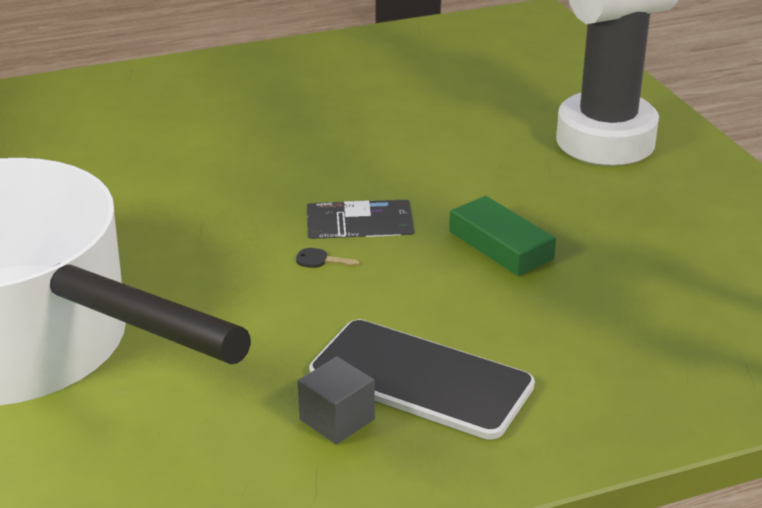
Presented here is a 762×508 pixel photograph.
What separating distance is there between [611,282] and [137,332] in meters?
0.355

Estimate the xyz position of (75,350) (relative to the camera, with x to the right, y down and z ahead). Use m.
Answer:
(-0.205, 0.065, 0.844)

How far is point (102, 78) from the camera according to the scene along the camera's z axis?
125.4 centimetres

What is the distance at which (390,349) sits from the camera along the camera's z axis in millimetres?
872

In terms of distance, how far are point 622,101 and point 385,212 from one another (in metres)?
0.231

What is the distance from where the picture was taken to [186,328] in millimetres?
714

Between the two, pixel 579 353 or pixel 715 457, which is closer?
pixel 715 457

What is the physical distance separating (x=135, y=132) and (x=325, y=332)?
357 millimetres

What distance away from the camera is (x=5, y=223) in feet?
3.106

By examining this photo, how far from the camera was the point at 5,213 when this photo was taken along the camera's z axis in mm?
942

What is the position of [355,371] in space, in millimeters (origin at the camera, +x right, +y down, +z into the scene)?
(-16, 76, 809)

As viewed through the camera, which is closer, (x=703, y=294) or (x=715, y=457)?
(x=715, y=457)

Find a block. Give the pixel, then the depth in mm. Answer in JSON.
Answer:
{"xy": [502, 235], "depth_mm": 968}

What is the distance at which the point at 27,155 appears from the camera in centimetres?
112.1

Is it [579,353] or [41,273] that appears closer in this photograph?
[41,273]

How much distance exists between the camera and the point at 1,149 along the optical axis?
113.1 cm

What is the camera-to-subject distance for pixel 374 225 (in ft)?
3.346

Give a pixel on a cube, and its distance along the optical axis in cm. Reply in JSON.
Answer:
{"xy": [336, 399], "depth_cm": 78.6}

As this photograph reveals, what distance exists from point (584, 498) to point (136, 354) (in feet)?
1.073
